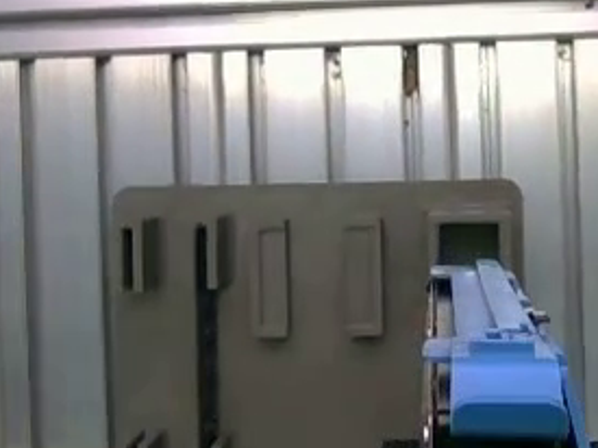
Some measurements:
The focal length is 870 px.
the grey fixture plate near (296, 336) z-depth: 45 cm
the spot at pixel (407, 333) range from camera: 44 cm
distance camera to the spot at pixel (209, 259): 43 cm
distance from camera to the spot at pixel (588, 316): 43 cm
the spot at pixel (233, 164) distance to camera: 46 cm
est. distance the spot at pixel (588, 316) to the grey fixture plate near (296, 336): 15 cm
